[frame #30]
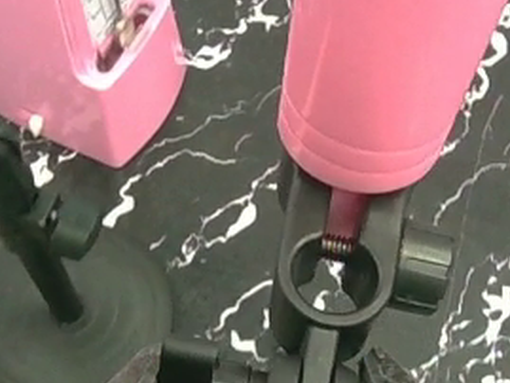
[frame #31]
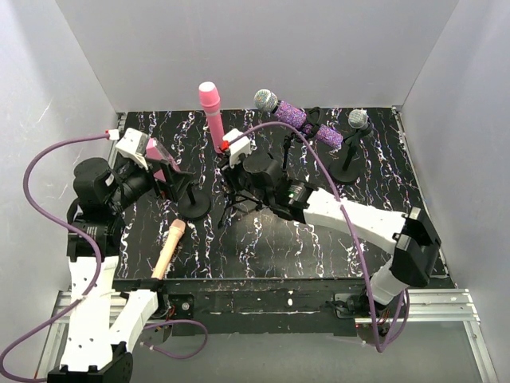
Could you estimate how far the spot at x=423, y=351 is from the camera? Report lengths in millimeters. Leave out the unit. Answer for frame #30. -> 413
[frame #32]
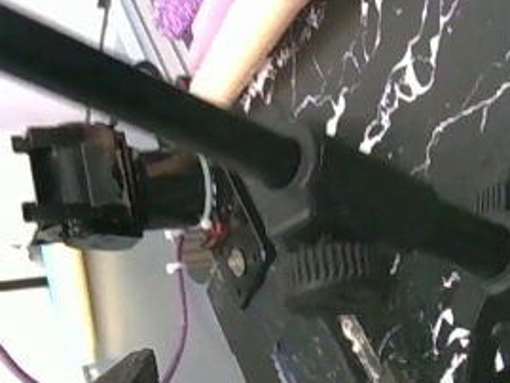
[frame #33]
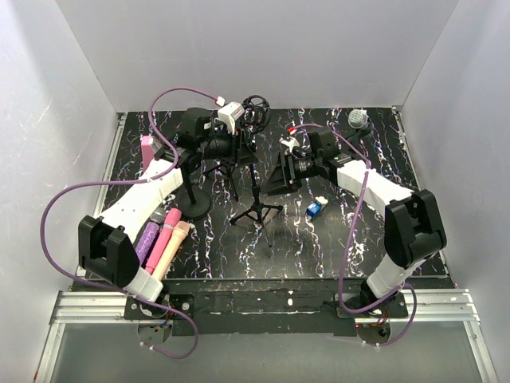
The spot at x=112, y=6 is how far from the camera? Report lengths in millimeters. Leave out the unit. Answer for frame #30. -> 410
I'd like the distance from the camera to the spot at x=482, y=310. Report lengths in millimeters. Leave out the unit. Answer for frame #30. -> 429
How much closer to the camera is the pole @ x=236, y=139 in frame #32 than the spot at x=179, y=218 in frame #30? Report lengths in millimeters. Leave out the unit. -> 310
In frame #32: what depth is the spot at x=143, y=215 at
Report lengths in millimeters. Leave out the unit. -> 543
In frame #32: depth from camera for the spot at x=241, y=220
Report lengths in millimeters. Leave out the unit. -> 541
